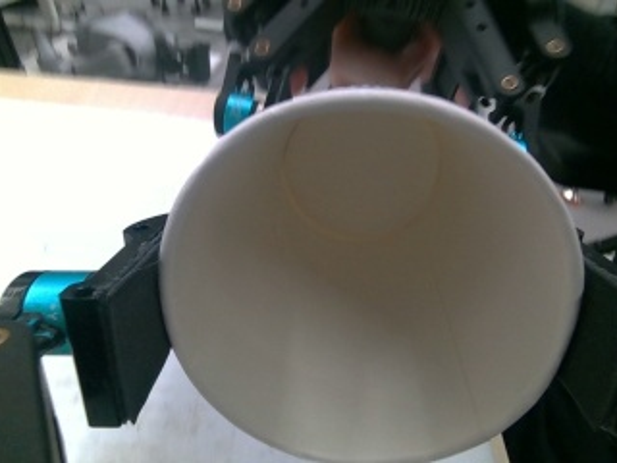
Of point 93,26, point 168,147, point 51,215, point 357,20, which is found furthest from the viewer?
point 93,26

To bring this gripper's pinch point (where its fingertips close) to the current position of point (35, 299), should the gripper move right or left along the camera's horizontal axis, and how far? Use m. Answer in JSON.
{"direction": "left", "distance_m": 0.059}

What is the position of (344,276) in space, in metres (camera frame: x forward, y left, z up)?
(0.126, -0.011, -0.014)

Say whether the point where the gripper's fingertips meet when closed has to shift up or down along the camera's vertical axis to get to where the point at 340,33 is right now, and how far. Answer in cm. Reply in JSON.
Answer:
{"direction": "up", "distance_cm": 9.1}

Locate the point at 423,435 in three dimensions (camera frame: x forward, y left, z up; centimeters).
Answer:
(9.0, -2.5, -4.4)

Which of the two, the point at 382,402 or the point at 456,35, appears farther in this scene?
the point at 456,35

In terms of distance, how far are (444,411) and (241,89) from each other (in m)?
0.12

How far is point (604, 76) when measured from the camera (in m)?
0.28

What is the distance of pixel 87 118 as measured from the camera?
458 mm

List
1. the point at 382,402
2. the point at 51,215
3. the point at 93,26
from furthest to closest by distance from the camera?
1. the point at 93,26
2. the point at 51,215
3. the point at 382,402

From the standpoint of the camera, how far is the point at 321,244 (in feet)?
0.43

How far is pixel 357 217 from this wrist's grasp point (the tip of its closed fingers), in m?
0.02

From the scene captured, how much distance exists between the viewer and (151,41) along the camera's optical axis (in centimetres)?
177.4

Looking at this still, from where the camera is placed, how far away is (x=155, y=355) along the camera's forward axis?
8.2cm

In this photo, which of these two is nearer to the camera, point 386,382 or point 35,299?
point 35,299

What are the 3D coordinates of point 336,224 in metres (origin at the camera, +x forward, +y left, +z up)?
(0.132, -0.009, 0.002)

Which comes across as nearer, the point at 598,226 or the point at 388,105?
the point at 388,105

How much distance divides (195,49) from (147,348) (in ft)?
6.41

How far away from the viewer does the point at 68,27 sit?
227.5 centimetres

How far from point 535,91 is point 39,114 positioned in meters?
0.49

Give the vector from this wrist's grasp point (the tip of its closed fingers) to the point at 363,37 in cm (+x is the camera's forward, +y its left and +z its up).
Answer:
(6.3, -1.4, 9.0)

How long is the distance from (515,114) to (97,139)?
16.06 inches

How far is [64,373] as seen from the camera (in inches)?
9.48

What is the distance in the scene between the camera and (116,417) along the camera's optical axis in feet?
0.24

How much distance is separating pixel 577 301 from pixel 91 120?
1.615ft

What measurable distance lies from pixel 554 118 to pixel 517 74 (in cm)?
20.3

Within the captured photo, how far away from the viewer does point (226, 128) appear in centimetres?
14.8
